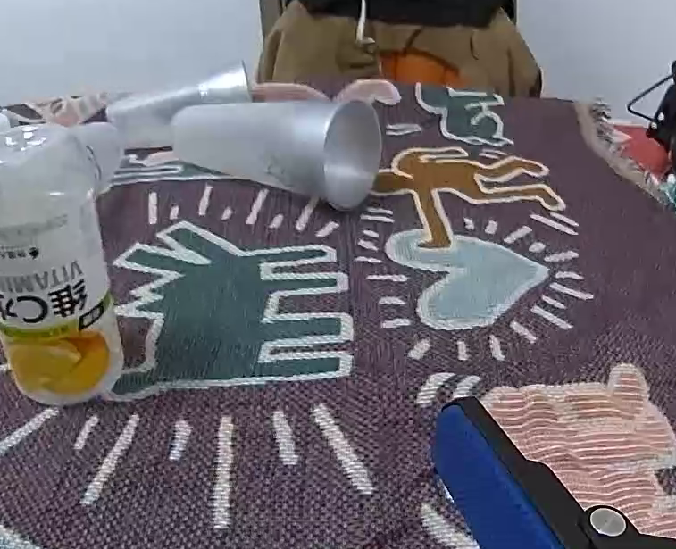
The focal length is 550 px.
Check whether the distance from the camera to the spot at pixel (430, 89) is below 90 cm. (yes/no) yes
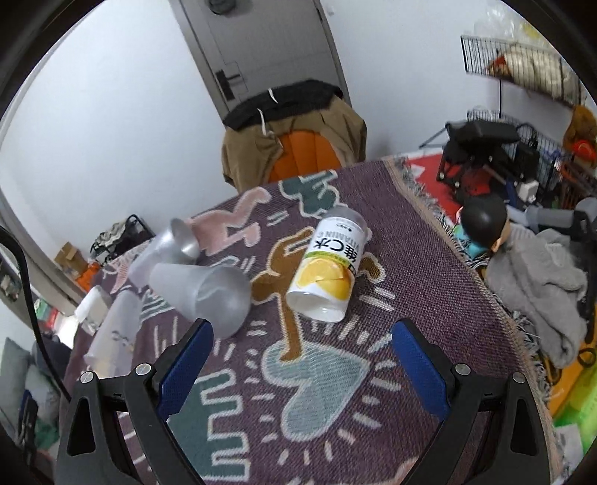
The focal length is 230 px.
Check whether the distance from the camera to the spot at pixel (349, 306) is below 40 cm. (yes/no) yes
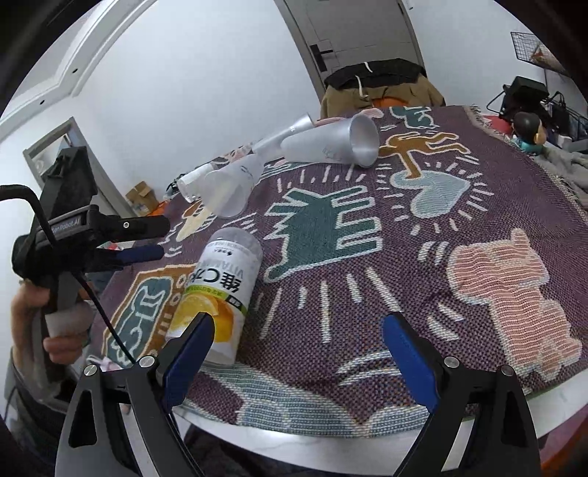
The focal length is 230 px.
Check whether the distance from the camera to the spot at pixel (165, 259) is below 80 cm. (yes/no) yes
